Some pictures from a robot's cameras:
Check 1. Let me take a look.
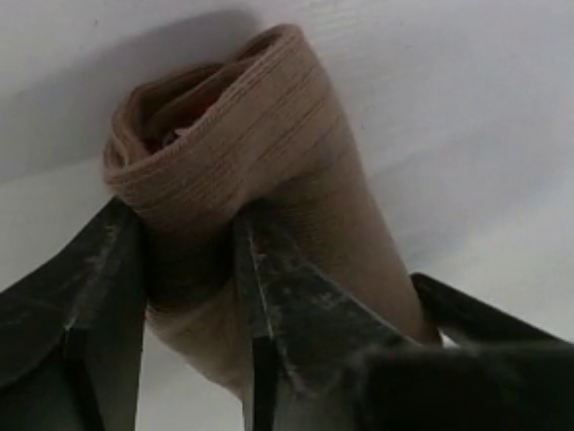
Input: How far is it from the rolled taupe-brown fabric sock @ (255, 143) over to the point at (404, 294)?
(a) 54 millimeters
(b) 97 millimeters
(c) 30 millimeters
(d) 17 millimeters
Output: (a)
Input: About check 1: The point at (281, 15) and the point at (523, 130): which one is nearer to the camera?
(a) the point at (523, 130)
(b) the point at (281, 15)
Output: (b)
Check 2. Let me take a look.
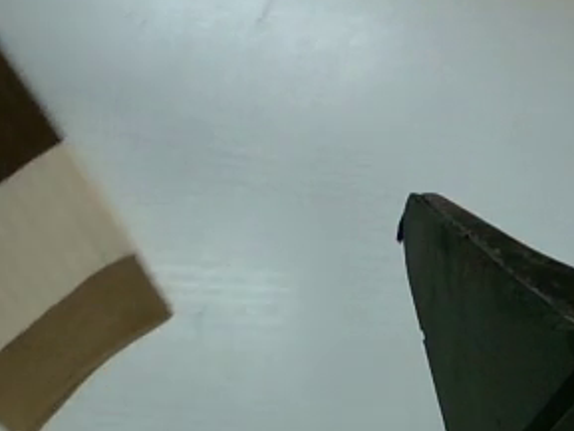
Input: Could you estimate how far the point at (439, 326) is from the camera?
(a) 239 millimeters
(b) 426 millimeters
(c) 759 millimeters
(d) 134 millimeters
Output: (d)
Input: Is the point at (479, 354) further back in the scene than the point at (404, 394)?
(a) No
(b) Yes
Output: (a)
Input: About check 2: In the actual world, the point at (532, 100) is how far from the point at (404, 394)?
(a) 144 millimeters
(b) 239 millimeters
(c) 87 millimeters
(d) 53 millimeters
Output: (a)
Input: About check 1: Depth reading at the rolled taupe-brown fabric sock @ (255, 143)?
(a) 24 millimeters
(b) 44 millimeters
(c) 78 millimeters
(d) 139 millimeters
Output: (d)
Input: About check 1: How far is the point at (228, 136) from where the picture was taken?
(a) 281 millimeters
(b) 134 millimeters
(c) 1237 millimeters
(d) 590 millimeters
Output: (b)
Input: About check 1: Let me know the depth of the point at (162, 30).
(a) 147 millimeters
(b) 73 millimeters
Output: (a)
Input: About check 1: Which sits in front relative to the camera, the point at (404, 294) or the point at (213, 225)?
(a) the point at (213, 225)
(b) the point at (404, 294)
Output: (a)
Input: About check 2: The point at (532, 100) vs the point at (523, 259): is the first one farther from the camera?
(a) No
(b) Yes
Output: (b)
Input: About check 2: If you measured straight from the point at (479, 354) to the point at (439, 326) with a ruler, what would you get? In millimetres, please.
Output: 19 millimeters
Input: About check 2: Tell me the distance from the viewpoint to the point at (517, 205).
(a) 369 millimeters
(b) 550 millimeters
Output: (a)
